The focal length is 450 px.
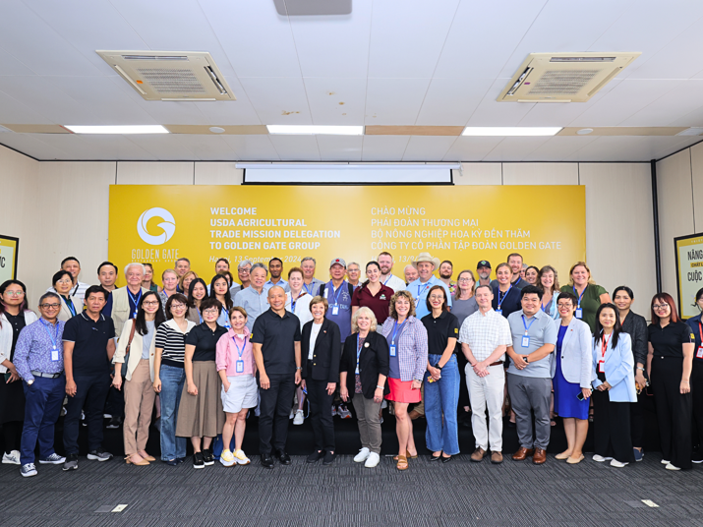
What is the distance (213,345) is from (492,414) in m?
2.63

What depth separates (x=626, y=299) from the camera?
4.23 m

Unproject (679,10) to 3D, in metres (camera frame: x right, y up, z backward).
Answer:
(2.39, 1.85, -3.27)

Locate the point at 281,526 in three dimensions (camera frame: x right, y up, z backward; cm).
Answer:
(-46, -176, -302)

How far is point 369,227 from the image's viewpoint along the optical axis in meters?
7.14

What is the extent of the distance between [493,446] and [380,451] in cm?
105

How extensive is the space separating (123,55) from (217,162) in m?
3.36

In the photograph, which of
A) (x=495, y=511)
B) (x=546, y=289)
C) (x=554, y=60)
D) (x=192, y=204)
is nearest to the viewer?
(x=495, y=511)

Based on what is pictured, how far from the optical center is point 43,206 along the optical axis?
23.3ft

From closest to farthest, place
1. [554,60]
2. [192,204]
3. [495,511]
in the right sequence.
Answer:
[495,511] → [554,60] → [192,204]

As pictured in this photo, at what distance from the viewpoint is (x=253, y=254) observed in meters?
7.10

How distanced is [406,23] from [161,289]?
171 inches

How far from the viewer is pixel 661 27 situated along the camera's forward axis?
3466 mm

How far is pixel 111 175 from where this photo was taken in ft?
23.5

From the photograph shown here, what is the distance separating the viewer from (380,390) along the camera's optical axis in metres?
4.05

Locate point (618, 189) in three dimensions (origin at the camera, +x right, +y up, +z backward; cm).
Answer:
(429, 119, -720)

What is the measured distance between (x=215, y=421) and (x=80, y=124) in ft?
13.4

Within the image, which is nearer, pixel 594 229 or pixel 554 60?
pixel 554 60

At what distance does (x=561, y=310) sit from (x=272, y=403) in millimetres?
2857

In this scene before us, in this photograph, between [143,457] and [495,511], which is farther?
[143,457]

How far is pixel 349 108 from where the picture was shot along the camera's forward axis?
5.12 metres

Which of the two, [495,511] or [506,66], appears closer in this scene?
[495,511]

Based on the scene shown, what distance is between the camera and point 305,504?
3334mm
